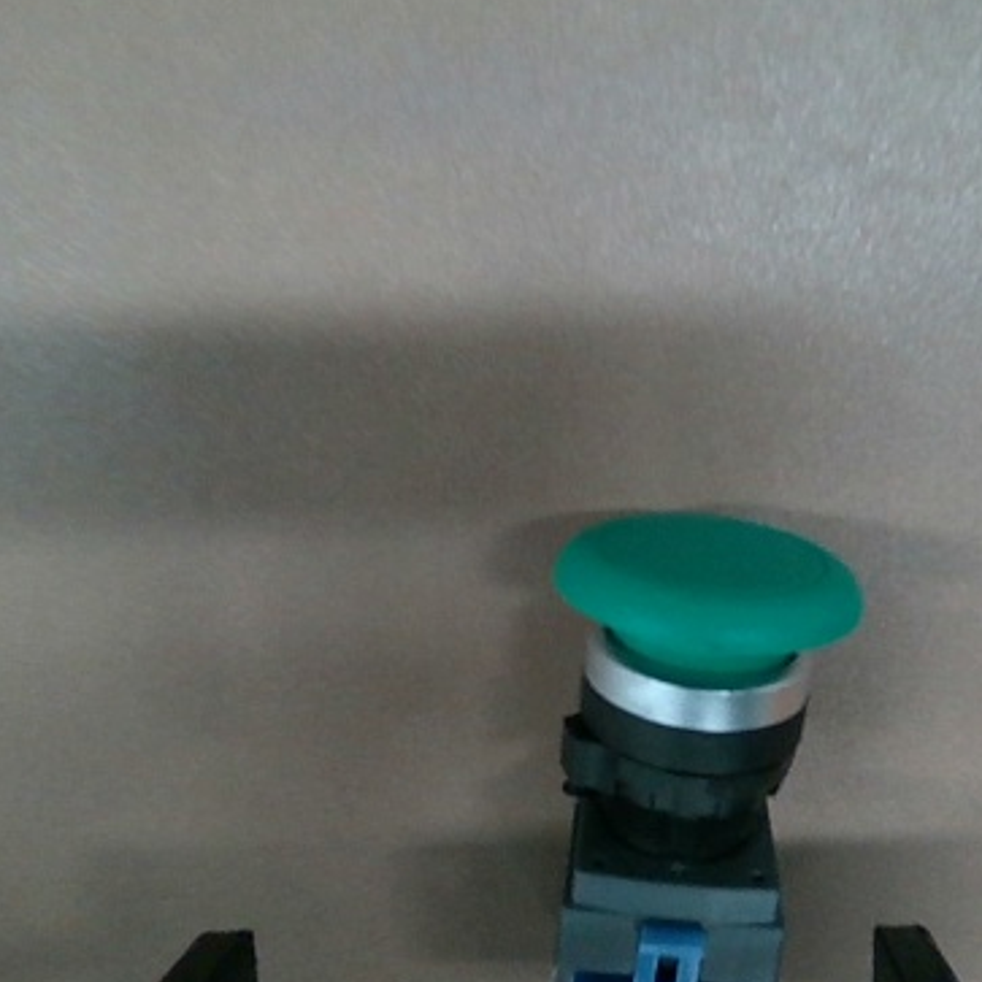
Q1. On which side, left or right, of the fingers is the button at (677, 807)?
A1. right

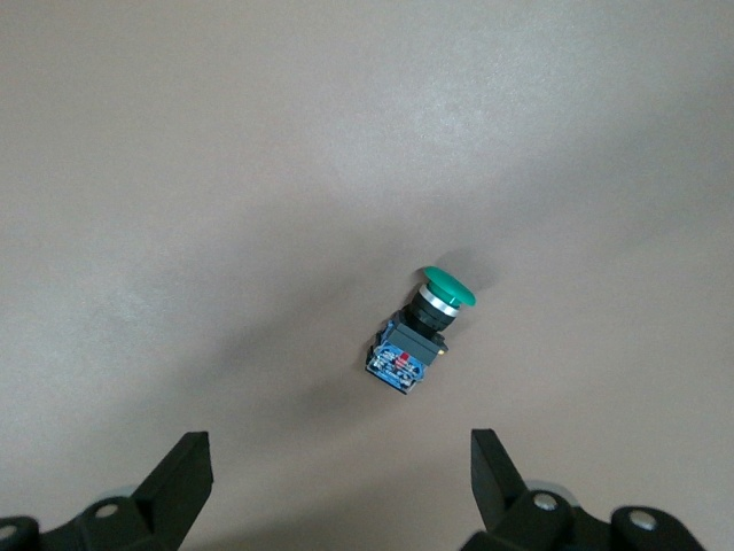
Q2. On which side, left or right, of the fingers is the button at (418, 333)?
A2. right

